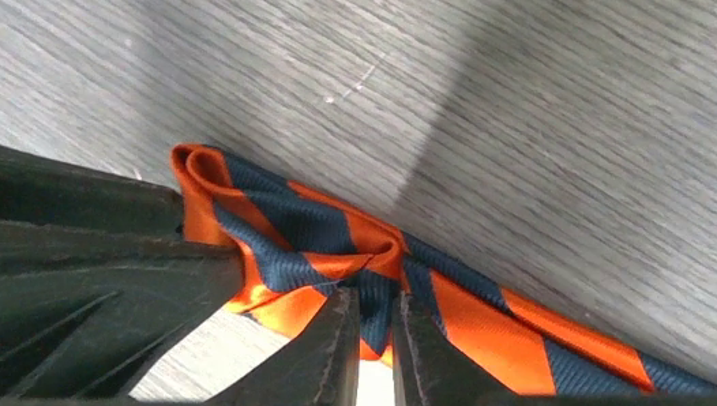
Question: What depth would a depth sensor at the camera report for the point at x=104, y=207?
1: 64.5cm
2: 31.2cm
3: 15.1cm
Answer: 3

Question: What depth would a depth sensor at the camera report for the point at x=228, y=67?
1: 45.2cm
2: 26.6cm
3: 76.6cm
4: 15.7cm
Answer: 4

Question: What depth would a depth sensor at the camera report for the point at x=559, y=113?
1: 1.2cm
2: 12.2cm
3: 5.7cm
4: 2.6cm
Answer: 2

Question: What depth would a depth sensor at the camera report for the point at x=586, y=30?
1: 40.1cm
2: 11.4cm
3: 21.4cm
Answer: 2

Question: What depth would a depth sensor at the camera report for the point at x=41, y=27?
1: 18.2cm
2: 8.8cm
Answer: 1

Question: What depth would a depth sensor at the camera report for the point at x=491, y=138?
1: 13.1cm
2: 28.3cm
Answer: 1

